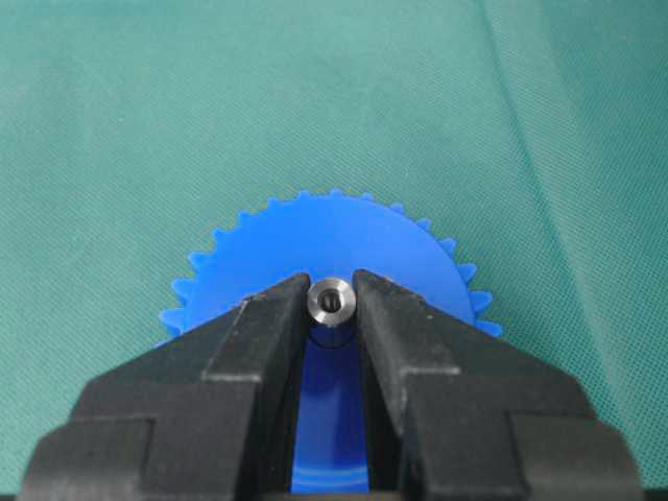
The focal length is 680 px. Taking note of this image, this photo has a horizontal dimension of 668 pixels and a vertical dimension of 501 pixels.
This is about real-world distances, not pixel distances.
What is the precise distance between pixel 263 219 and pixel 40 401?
8.3 centimetres

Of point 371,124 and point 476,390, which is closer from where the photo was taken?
point 476,390

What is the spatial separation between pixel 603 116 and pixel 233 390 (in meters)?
0.187

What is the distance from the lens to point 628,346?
7.70 inches

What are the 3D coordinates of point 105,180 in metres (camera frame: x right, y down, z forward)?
(-0.073, -0.026, 0.221)

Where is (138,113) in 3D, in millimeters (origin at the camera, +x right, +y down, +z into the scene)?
(-66, -51, 235)

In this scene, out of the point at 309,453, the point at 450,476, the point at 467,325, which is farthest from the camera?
the point at 309,453

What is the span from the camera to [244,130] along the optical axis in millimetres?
231

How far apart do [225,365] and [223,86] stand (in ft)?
0.538

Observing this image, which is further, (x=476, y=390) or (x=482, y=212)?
(x=482, y=212)

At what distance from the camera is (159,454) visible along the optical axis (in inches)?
3.06

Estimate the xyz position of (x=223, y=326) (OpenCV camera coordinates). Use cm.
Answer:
(-1.8, 1.1, 11.4)

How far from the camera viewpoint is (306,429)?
15.7 centimetres

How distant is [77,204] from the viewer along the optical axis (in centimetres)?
21.7

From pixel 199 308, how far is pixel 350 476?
5.3 cm

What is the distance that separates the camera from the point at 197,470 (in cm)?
7.8

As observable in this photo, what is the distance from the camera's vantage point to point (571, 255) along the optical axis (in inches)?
8.15

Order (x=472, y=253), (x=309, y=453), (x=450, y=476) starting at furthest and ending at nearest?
(x=472, y=253), (x=309, y=453), (x=450, y=476)

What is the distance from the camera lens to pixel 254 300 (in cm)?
13.0

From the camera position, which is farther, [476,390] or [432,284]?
[432,284]

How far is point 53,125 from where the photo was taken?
23.3cm

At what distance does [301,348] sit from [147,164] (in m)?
0.109

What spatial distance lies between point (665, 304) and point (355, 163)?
0.104 metres
